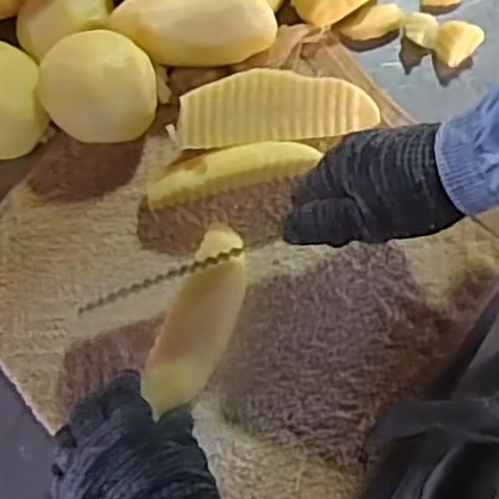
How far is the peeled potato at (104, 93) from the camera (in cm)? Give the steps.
Endpoints: (37, 86), (157, 86)
True span ≈ 8.3 cm
Span in pixels = 157 − 37 = 120 px
Focal length ≈ 760 px
Distance = focal length × true span ÷ span in pixels = 760 × 8.3 ÷ 120 = 52.6 cm
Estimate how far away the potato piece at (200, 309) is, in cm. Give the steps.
Endpoints: (239, 235), (156, 418)
True span ≈ 13.5 cm
Span in pixels = √((239 − 156)² + (418 − 235)²) = 201 px
Distance = focal length × true span ÷ span in pixels = 760 × 13.5 ÷ 201 = 51.0 cm
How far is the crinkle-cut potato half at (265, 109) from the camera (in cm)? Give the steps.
Endpoints: (176, 126), (379, 108)
True span ≈ 14.3 cm
Span in pixels = √((379 − 176)² + (126 − 108)²) = 204 px
Distance = focal length × true span ÷ span in pixels = 760 × 14.3 ÷ 204 = 53.3 cm
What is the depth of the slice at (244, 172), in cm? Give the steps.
Endpoints: (146, 192), (320, 151)
True span ≈ 12.5 cm
Span in pixels = √((320 − 146)² + (192 − 151)²) = 179 px
Distance = focal length × true span ÷ span in pixels = 760 × 12.5 ÷ 179 = 53.1 cm
